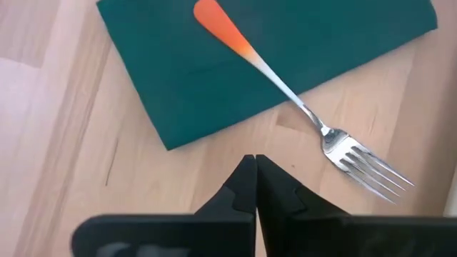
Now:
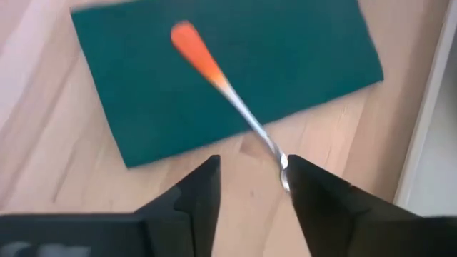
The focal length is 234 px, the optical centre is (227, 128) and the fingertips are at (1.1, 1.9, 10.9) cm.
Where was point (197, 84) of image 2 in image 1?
[226, 60]
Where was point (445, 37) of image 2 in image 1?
out of view
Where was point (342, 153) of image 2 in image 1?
[390, 116]
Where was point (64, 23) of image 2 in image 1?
[93, 13]
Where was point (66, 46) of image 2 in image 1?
[97, 37]
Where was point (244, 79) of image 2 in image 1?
[274, 49]
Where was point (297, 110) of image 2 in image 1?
[336, 75]
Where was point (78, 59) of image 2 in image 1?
[110, 48]
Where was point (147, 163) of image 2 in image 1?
[186, 144]
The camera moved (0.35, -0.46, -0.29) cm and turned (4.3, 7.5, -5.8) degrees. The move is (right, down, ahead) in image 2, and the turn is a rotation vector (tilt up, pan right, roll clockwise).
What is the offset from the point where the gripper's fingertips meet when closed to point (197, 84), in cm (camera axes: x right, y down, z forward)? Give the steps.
Same point in image 1: (226, 60)
Lens distortion: small
With the camera's turn undone = (226, 60) rotated by (-4.3, -7.5, 5.8) degrees = (201, 77)
Parallax in y = 77 - 84 = -7 px, too small to triangulate
Depth: about 17.1 cm
Right of the camera = (x - centre x) * depth / focal length = (197 - 227) * 17.1 / 234 = -2.2 cm
Down from the camera = (y - centre y) * depth / focal length = (84 - 128) * 17.1 / 234 = -3.2 cm
Offset = (right, down, depth) - fingertips = (-2.2, -3.2, 17.1) - (1.1, 1.9, 10.9) = (-3.3, -5.1, 6.2) cm
Between the fingers? no
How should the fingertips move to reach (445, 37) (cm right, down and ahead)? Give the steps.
Same point in image 1: out of view, so can't triangulate
Depth: about 20.0 cm
Right of the camera: about 18.8 cm
Down from the camera: about -7.8 cm
Offset = (right, down, depth) - fingertips = (18.8, -7.8, 20.0) - (1.1, 1.9, 10.9) = (17.7, -9.7, 9.1) cm
Between the fingers? no
